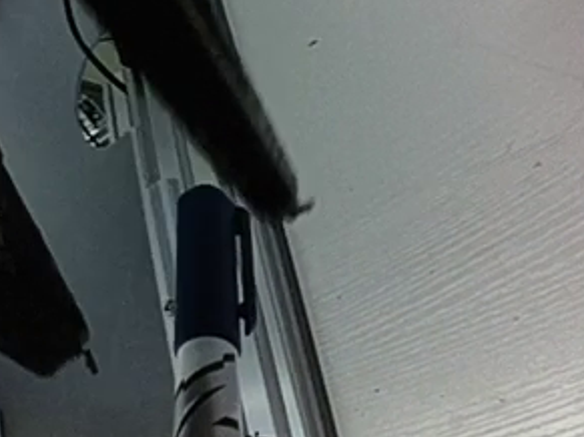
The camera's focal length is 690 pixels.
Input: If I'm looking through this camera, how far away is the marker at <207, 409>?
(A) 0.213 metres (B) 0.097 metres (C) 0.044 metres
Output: B
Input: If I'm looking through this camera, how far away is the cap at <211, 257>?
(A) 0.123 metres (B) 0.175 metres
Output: A
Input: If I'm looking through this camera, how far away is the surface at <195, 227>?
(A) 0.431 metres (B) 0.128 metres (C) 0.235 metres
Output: B
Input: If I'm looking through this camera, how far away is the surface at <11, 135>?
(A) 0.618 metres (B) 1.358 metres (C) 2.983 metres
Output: A
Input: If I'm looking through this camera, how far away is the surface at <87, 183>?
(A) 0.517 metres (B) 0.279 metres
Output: A
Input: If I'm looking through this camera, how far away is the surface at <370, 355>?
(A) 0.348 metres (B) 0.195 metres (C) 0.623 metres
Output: A
